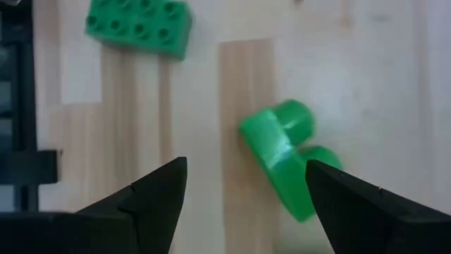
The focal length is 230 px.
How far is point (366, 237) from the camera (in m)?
0.067
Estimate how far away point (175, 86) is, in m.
0.162
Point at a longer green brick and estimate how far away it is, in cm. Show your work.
Pixel: (137, 26)
Opposite edges: (88, 12), (189, 32)
Size in the image = sqrt((189 - 88)^2 + (32 - 12)^2) = 103 px
Real size ≈ 6.6 cm
Distance from the camera = focal length * real size / size in the image = 230 * 6.6 / 103 = 14.7 cm
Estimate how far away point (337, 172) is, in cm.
8.8
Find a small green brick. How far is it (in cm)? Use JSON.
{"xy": [282, 152], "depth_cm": 12.9}
